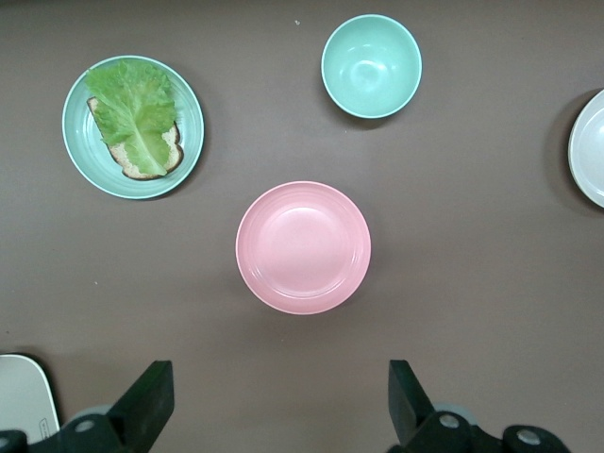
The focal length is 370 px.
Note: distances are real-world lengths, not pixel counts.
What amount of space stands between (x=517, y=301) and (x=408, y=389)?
0.545 meters

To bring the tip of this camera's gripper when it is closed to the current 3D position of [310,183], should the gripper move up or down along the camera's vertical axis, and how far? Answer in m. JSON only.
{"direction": "up", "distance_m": 0.130}

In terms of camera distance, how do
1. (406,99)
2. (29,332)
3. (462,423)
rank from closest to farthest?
(462,423), (406,99), (29,332)

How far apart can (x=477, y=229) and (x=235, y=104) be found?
1.354 ft

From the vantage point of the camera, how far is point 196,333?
57.1 cm

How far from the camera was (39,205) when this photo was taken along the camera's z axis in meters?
0.547

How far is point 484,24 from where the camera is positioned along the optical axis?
532 mm

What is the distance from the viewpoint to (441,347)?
580mm

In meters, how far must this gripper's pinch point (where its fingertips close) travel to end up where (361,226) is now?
0.392

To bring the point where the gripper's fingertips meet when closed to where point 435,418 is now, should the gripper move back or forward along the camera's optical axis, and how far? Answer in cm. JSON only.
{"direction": "back", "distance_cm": 5.6}

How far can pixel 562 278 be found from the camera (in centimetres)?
57.3

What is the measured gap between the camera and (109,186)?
528 mm

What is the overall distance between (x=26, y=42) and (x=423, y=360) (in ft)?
2.493

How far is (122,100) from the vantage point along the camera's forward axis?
0.502 metres

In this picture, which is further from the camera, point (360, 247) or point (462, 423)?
point (360, 247)

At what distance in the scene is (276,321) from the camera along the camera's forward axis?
572 millimetres

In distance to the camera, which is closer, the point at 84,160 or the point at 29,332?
the point at 84,160

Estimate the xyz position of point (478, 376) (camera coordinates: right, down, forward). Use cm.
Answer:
(28.1, 23.5, 58.6)

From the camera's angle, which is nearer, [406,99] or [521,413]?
[406,99]

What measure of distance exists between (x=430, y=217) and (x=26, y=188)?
61.2 centimetres

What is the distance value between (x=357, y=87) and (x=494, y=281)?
36.5 centimetres

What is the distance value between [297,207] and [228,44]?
0.256 meters

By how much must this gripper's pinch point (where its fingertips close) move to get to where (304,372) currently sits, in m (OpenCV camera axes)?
(0.009, 0.163, 0.416)

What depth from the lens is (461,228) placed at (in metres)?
0.562

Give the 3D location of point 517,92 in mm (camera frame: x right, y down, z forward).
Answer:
(318, -207, 543)

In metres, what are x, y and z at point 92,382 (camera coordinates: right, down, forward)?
(-0.338, 0.242, 0.576)

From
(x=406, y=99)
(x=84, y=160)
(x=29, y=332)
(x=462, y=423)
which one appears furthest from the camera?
(x=29, y=332)
